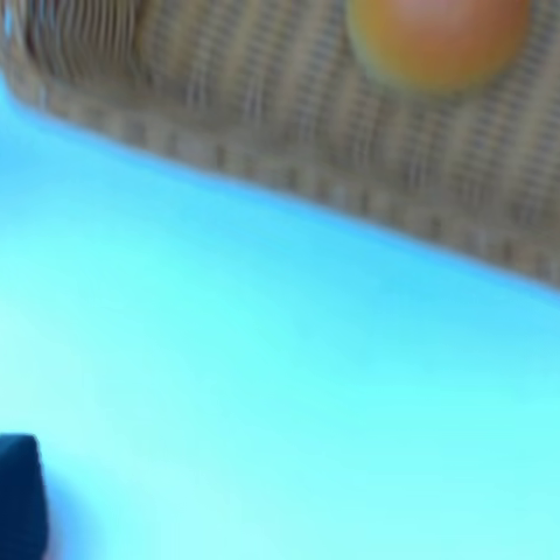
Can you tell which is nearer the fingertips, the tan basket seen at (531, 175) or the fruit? The fruit.
